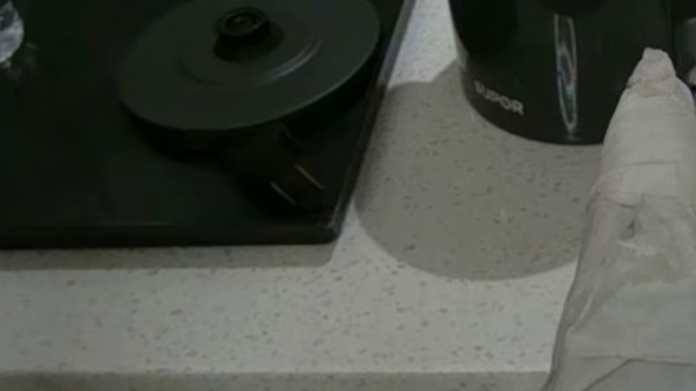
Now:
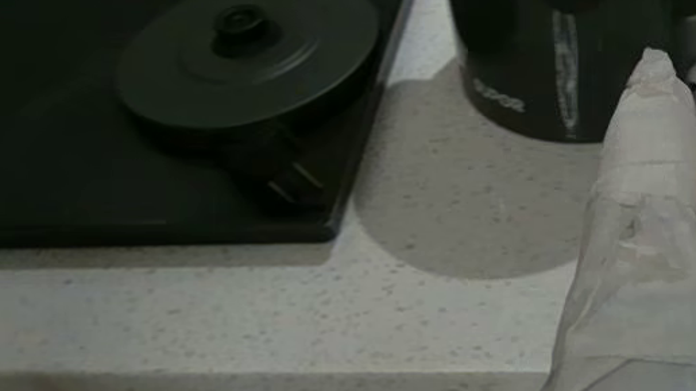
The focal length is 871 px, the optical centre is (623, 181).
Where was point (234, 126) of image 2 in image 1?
[235, 128]
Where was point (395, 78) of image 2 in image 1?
[396, 81]
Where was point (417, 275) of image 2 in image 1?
[418, 276]
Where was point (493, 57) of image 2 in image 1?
[493, 59]
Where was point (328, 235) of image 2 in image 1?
[329, 236]
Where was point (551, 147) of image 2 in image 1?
[551, 149]
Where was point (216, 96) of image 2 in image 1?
[218, 98]
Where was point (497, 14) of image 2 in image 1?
[497, 16]
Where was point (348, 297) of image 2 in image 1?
[349, 298]
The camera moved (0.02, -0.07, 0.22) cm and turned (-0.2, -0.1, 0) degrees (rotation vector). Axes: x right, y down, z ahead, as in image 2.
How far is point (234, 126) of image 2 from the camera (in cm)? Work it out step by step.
Same point in image 1: (235, 128)
Lens distortion: small
Corrected for the turn = (235, 128) rotated by (0.2, 0.1, 0) degrees = (237, 125)
Parallax in x = 237 - 234 = 3 px, too small to triangulate
Depth by eye: about 41.4 cm
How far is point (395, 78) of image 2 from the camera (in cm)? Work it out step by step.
Same point in image 1: (396, 81)
Lens distortion: small
Corrected for the turn = (396, 81) rotated by (0.2, 0.1, 0) degrees = (398, 78)
Parallax in x = 398 - 395 = 3 px, too small to triangulate
Depth by eye: about 46.4 cm
